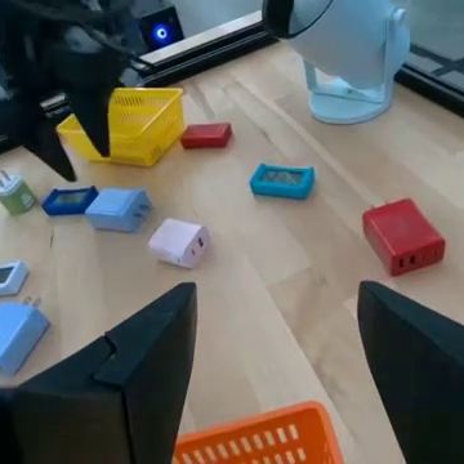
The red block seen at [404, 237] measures 5 centimetres across.
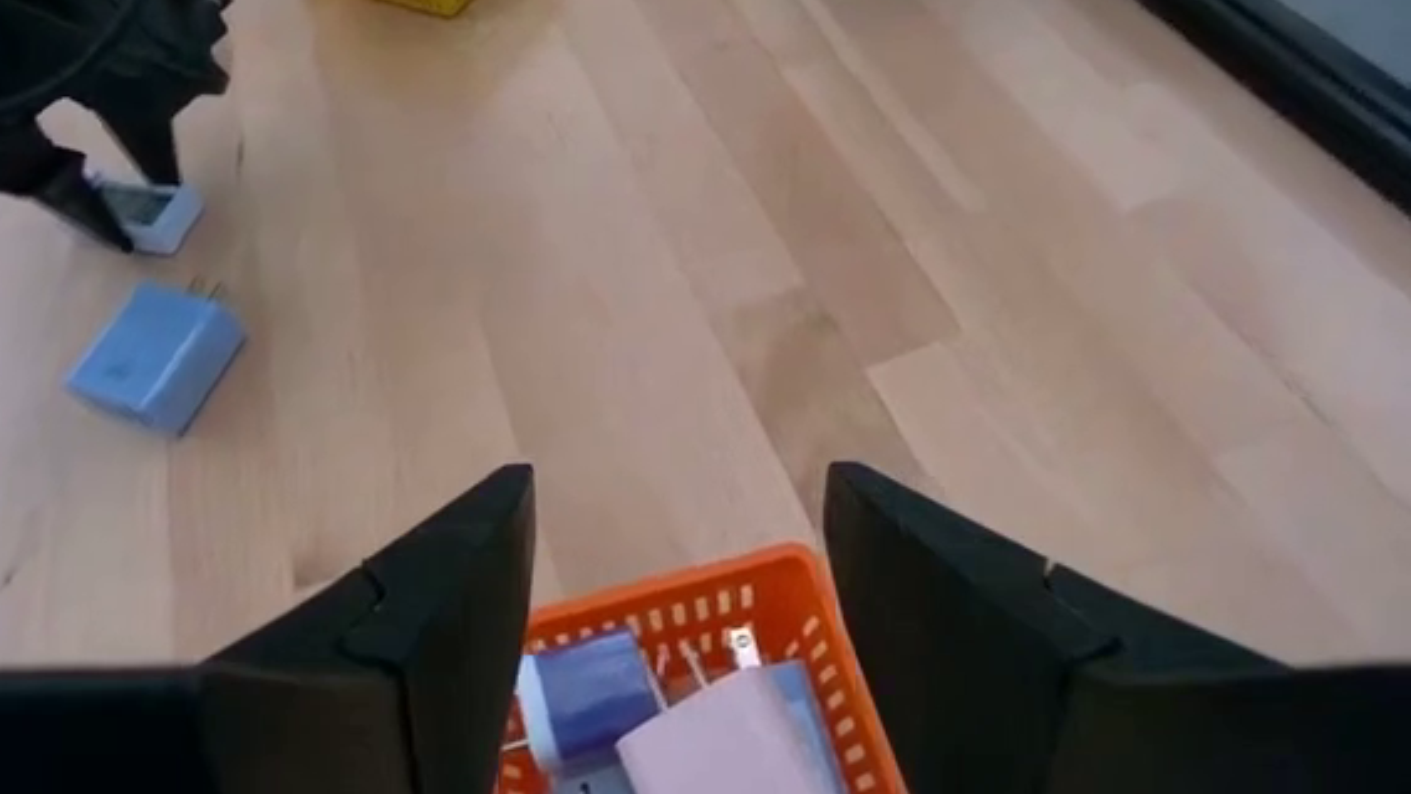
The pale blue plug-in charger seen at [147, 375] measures 5 centimetres across.
